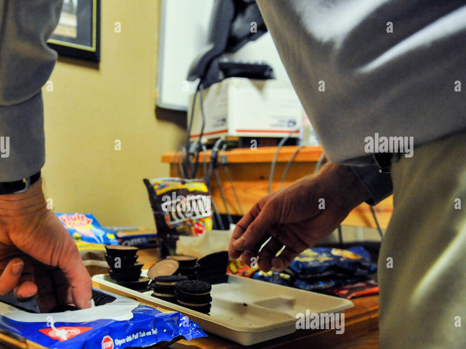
Operator: How long is the white foam tray in actual size? In cm, please.
Robot: 31.8
Operator: how far apart the cardboard box at pixel (247, 109) and the white foam tray at pixel (244, 308)
In cm, please.
Robot: 64.0
Operator: Please, the length of the cardboard box? In cm, please.
Robot: 24.1
Operator: Can you tell me which is farther away, the cardboard box or the gray jacket cuff at pixel (1, 148)?
Robot: cardboard box
